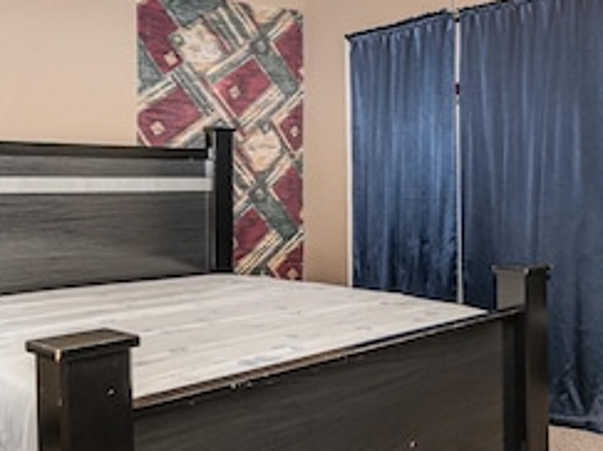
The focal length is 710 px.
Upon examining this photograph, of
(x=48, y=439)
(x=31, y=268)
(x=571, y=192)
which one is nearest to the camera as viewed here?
(x=48, y=439)

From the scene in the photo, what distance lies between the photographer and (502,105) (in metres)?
3.39

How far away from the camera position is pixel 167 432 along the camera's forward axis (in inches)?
67.5

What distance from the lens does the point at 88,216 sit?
12.6 ft

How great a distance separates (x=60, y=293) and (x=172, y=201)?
778 millimetres

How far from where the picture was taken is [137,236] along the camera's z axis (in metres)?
3.96

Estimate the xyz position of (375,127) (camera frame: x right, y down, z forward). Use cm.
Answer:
(44, -57, 414)

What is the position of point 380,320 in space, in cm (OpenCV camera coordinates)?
(27, 32, 238)

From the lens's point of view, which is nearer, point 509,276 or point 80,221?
point 509,276

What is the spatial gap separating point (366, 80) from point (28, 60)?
166 centimetres

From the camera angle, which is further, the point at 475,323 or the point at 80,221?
the point at 80,221

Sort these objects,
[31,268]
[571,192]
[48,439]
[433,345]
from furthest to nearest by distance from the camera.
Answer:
1. [31,268]
2. [571,192]
3. [433,345]
4. [48,439]

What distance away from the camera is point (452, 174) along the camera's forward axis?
3.67m

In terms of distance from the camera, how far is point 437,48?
3735mm

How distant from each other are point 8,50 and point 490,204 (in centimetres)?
237

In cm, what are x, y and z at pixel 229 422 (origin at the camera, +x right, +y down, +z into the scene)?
(-15, 46, 181)

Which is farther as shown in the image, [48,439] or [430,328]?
[430,328]

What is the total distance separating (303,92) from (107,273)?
168 centimetres

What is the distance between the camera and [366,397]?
2052 millimetres

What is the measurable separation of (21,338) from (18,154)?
58.0 inches

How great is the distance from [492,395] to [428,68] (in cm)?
202

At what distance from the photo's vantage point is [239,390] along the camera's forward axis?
5.97 feet

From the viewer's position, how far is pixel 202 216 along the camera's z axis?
164 inches
